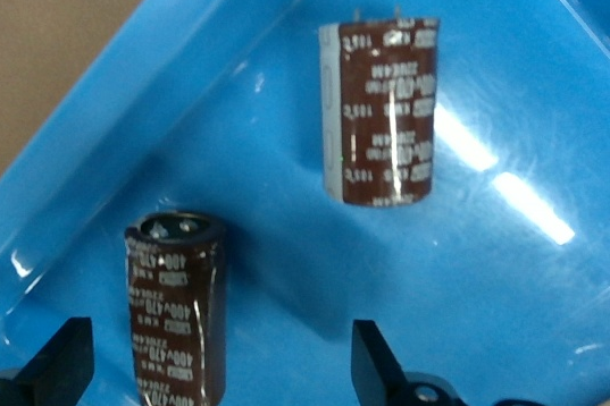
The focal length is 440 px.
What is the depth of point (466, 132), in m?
0.132
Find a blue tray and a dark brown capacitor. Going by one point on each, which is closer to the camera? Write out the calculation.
Blue tray: at (482, 279), depth ≈ 14.6 cm
Dark brown capacitor: at (176, 265), depth ≈ 12.0 cm
Comparison: 12.0 < 14.6
Answer: dark brown capacitor
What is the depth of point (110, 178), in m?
0.134
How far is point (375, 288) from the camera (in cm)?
14.9
